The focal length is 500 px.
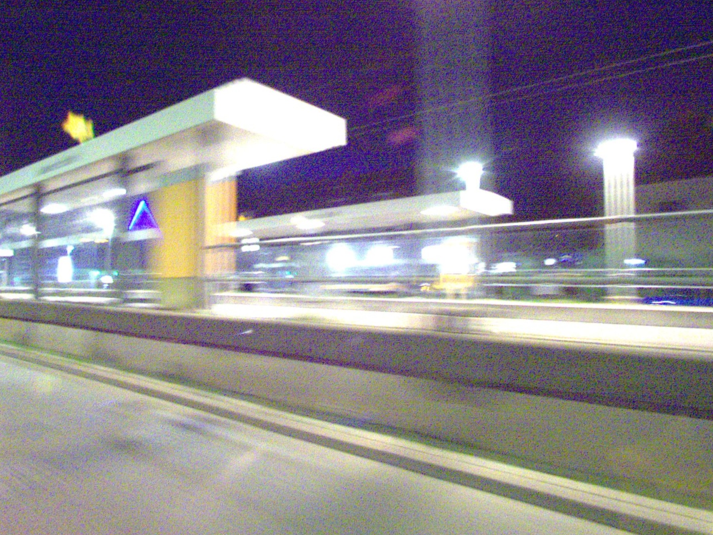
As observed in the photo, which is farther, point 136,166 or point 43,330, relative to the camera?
point 43,330

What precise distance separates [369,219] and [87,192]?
8.78m

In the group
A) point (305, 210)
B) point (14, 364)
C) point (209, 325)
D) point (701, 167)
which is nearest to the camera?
point (209, 325)

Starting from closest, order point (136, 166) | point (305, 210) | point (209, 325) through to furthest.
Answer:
point (209, 325) < point (136, 166) < point (305, 210)

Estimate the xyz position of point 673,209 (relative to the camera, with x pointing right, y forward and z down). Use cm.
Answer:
(211, 362, -38)

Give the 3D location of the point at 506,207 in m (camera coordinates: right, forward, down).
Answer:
(4.56, 16.03, -1.80)

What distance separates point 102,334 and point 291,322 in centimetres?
429

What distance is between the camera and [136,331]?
720 centimetres

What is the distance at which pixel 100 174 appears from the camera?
8594 millimetres

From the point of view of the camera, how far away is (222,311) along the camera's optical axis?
6157 mm

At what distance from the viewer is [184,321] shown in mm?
6401

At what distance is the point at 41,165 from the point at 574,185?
160 ft

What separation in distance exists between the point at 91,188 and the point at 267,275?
284 inches

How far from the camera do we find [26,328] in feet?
31.4

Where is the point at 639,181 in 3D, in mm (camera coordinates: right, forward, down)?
(13229, 25286, -3978)

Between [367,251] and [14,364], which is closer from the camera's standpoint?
[14,364]

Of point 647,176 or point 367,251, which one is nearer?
point 647,176

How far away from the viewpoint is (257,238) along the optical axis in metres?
5.98

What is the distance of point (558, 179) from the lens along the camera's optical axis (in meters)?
50.9

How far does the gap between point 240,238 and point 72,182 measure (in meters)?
5.12

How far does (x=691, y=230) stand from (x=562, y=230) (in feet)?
85.9

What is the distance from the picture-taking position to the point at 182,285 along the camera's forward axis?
6934mm

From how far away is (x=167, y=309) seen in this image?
6.66 meters
